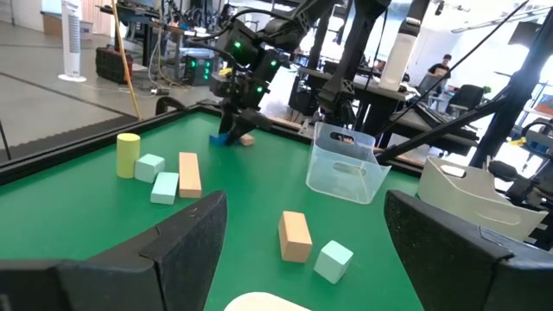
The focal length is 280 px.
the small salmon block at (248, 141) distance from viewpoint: 63.1 cm
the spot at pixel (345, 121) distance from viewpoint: 71.9 cm
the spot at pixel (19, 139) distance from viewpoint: 204.8 cm
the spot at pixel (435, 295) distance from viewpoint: 7.7 cm
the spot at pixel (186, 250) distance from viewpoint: 7.2 cm
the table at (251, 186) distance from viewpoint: 46.8 cm
